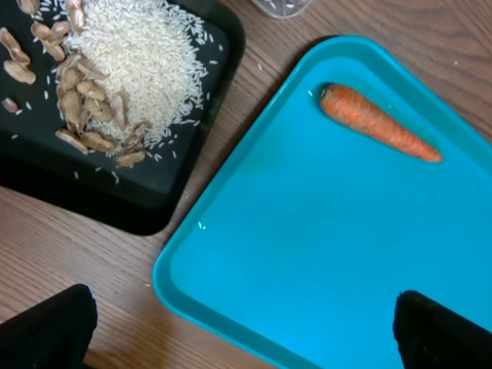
To approach the carrot from its side facing away from the gripper, should you come in from the right or left, in the camera's view?

Right

To push the tray located at (330,224) aside, should the gripper travel along the right or left part of the frame?

Right

If a spotlight crossed the photo starting at the right edge, would it light the carrot before or after lighting the centre?

Before

To move the tray located at (330,224) toward the middle of the image, do I slide it right or left?

Left

